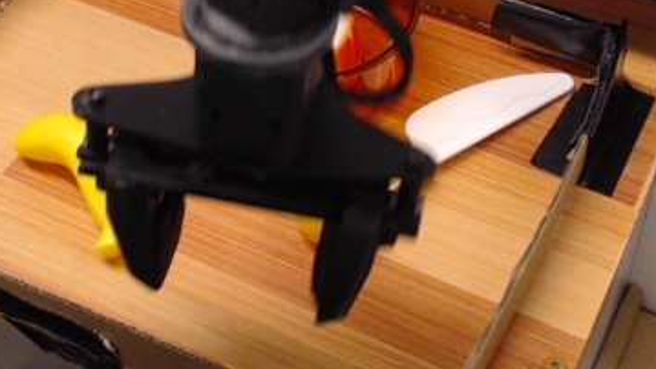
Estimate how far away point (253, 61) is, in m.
0.27
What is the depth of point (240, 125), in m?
0.29
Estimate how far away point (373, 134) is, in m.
0.31
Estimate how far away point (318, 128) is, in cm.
31.3
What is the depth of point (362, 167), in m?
0.30
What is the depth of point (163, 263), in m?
0.35
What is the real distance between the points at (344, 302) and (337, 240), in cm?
3.0
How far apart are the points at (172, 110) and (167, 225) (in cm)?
4.8
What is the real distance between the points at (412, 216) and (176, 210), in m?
0.08
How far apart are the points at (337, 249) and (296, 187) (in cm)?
2.1
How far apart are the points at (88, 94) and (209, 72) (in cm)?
4.9
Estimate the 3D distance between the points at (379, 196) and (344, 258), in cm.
2.2
